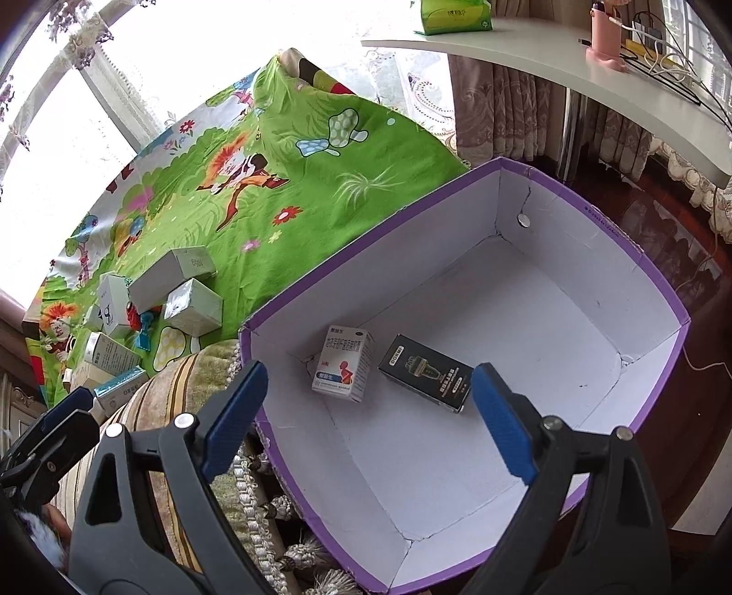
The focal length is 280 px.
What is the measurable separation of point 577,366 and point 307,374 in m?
0.285

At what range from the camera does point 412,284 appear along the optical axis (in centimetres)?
31.1

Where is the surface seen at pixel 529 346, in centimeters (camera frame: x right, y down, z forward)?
(16.1, 6.2, 24.9)

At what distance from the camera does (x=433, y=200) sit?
0.782ft

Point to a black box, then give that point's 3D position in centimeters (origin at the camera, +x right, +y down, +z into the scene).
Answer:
(425, 373), at (4.7, 7.7, 23.2)

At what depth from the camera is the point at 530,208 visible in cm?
25.4

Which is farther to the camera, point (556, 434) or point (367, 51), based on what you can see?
point (367, 51)

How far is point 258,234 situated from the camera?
29.2 cm

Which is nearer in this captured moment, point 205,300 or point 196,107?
point 205,300

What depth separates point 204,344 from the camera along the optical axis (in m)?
0.233

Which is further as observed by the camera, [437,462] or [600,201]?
[600,201]

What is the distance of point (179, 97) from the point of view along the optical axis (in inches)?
18.09

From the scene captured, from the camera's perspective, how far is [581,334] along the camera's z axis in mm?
233

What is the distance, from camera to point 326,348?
0.266m

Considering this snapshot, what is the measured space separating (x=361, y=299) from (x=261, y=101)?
39.9 centimetres

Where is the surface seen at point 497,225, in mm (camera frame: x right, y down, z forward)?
(155, -72, 313)

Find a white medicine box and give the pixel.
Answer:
(343, 364)

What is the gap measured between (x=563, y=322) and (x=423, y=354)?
160 mm

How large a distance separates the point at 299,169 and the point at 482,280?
0.840 feet
